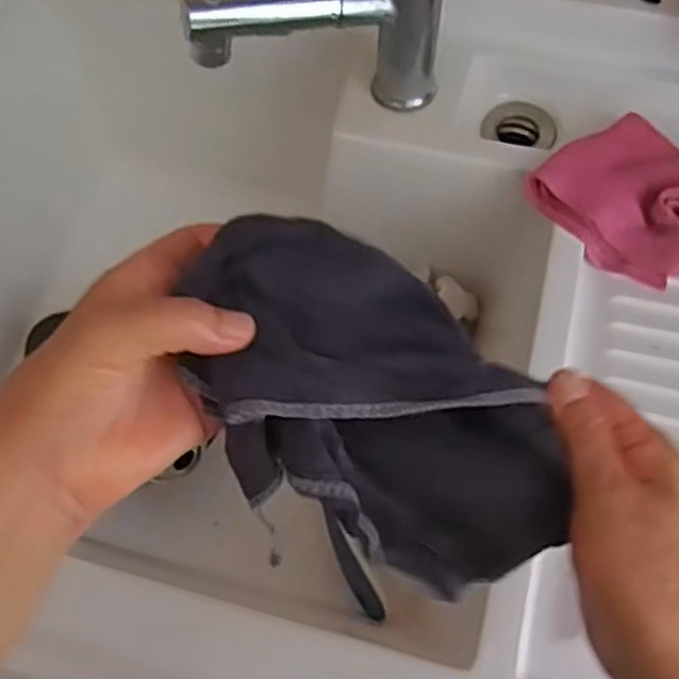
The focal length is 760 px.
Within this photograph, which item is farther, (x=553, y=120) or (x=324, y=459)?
(x=553, y=120)

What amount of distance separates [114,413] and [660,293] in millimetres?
433

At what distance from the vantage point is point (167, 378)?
31.0 centimetres

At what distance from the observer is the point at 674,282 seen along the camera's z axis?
570 millimetres

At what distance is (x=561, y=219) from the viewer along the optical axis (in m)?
0.575

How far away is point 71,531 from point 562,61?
1.787 ft

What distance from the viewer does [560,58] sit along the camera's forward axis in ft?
2.115

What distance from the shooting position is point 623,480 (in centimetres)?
29.9

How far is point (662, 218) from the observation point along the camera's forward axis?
0.567m

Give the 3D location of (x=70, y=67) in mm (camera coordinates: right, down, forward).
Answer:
(-265, -268, 744)

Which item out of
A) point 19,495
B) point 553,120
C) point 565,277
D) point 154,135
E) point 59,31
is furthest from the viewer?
point 154,135

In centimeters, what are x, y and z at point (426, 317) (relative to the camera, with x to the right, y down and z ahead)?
(3.7, -0.9, 32.8)

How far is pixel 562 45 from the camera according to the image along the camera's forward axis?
642mm

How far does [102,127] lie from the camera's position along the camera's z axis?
0.785 meters

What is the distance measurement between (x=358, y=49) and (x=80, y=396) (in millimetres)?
453

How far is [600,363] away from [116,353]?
0.374m

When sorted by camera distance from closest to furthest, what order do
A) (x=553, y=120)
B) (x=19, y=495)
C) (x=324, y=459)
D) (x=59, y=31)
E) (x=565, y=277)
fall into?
(x=19, y=495)
(x=324, y=459)
(x=565, y=277)
(x=553, y=120)
(x=59, y=31)

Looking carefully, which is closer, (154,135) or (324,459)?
(324,459)

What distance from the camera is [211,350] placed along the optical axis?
11.41 inches

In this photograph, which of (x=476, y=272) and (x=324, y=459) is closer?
(x=324, y=459)

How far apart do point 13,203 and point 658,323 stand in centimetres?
57.7

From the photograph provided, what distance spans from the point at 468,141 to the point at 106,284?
40.2 centimetres

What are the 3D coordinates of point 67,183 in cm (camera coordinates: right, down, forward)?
(-27.7, -15.9, 76.9)
